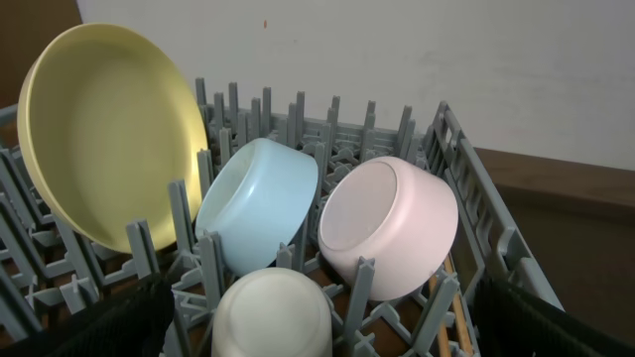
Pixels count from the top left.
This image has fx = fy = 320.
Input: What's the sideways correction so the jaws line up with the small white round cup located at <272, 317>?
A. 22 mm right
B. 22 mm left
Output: B
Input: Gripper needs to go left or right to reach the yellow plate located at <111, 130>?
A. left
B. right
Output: A
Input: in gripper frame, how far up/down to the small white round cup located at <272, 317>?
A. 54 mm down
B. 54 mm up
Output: A
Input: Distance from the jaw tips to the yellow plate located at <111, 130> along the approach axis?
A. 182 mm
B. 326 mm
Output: A
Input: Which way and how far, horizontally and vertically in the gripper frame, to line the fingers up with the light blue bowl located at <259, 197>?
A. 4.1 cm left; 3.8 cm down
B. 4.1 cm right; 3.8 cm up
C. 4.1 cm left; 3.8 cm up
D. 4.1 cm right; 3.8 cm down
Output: A
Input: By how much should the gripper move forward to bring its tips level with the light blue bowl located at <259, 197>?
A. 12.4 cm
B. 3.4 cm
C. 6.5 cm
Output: A
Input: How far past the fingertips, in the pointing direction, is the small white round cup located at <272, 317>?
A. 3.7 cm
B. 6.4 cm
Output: A
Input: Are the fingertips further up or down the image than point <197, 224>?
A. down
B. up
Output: A
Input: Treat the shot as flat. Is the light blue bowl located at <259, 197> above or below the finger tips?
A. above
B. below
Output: A
